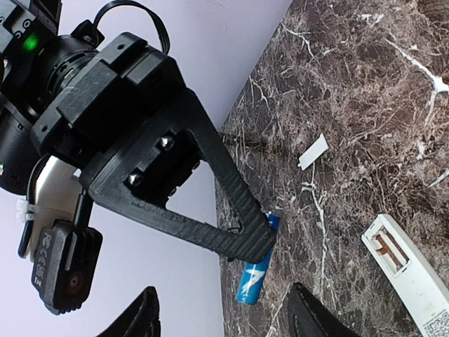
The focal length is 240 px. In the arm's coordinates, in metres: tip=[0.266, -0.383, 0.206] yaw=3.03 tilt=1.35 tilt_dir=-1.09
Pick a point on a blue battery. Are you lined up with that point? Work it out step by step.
Blue battery: pixel (251, 282)
Going straight down, the gripper lands at: (245, 296)
Gap right in the picture ≈ 0.003 m
Gap up in the picture ≈ 0.005 m
Picture right, in the arm's axes = (cos(yaw), sin(yaw)) = (cos(3.03), sin(3.03)) = (-0.994, 0.111)
Picture up, in the arm's axes = (-sin(yaw), cos(yaw)) = (-0.111, -0.994)
Move = gap right * picture right + gap up * picture up = 0.003 * (-0.994, 0.111) + 0.005 * (-0.111, -0.994) = (-0.004, -0.005) m
Target = tip + move = (0.266, -0.383) + (-0.004, -0.005) = (0.262, -0.388) m
Length of the move = sqrt((-0.004)^2 + (-0.005)^2) = 0.006 m
Lined up (within 0.02 m)? 0.006 < 0.02, so yes
